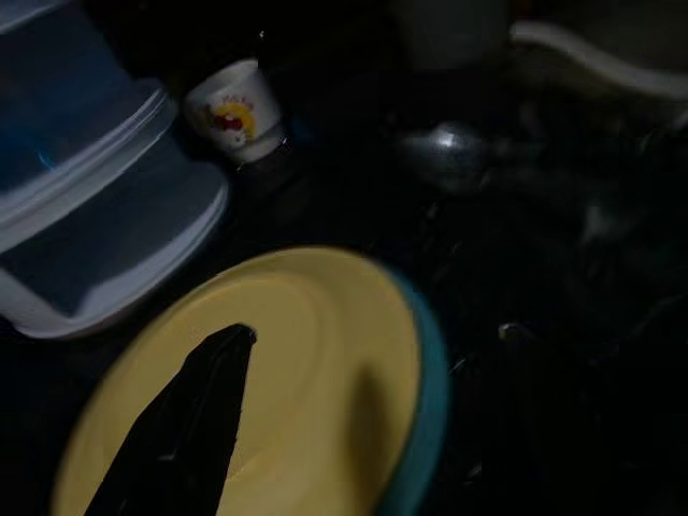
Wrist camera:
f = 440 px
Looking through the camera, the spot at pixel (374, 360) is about 20.0cm away.
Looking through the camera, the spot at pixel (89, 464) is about 22.8cm away.
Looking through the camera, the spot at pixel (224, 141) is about 45.1cm away.
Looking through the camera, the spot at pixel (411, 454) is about 17.2cm away.
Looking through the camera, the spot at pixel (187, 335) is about 27.3cm away.
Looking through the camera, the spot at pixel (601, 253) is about 21.9cm away.
